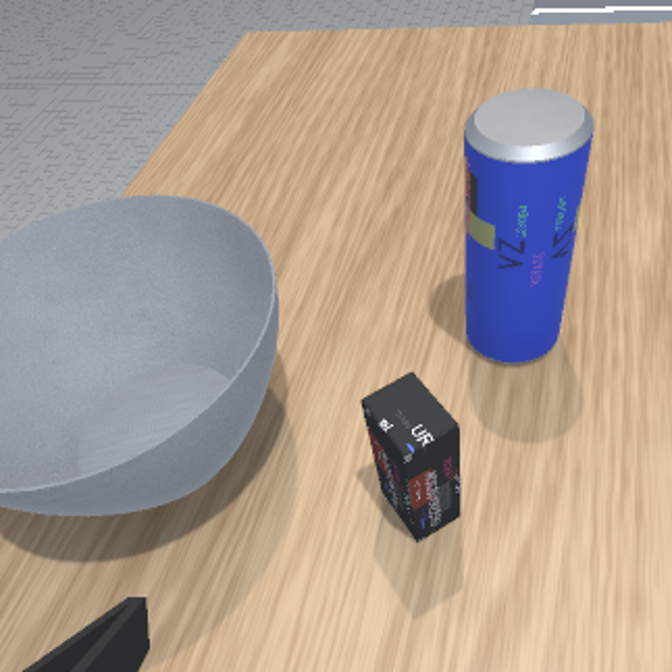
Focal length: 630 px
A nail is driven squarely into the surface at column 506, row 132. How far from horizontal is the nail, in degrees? about 89°
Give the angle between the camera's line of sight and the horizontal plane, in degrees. about 46°
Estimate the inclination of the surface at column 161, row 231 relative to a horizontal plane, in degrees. about 75°
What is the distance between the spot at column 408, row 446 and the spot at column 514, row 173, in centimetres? about 12.0 centimetres
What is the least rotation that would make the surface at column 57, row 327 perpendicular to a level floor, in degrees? about 26°
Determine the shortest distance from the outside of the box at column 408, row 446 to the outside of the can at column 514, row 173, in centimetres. about 7.7 centimetres
